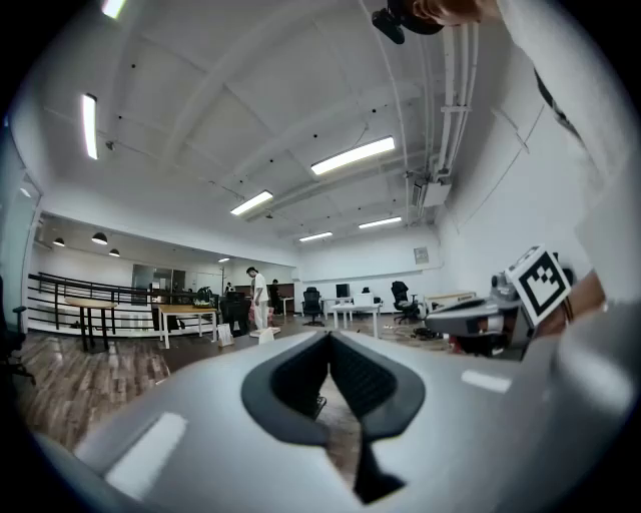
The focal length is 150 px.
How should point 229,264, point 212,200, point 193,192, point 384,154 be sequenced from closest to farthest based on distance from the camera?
point 384,154 → point 193,192 → point 212,200 → point 229,264

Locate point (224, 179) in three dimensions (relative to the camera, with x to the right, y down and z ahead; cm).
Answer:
(-232.6, -177.9, 295.8)

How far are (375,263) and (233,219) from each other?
4.849 metres

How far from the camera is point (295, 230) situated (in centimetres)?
546.2

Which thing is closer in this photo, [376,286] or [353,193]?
[353,193]

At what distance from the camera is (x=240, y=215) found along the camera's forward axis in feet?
14.088

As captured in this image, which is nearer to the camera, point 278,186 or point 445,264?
point 278,186

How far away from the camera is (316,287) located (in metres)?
6.016

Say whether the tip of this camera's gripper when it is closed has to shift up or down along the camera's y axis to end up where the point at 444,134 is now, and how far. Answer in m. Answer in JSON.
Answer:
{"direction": "up", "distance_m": 1.543}

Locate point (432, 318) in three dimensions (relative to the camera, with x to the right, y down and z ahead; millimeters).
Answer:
(151, 88, 176)

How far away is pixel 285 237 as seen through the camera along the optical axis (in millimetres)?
6133

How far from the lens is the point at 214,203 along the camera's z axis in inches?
141.77

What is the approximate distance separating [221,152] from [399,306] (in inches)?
218.44

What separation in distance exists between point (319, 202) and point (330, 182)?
0.920 m

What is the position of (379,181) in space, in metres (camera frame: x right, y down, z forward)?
(1.301, -1.742, 3.248)

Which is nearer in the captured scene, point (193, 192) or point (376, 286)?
point (193, 192)

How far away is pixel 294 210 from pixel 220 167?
231.7cm

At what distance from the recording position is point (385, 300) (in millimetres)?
4887

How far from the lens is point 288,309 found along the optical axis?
21.221ft

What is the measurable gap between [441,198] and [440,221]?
1.486 m

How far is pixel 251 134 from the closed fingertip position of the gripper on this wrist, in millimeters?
3192

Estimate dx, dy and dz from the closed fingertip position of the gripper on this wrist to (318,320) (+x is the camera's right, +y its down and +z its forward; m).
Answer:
(-0.174, 2.115, 4.706)

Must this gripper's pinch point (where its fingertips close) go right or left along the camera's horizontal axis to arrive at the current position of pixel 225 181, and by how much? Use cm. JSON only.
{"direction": "left", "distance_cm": 234.9}

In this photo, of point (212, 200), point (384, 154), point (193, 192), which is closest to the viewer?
point (384, 154)

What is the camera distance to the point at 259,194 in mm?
2492

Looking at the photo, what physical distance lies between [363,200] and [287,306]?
5.302 meters

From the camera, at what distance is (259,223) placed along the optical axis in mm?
4989
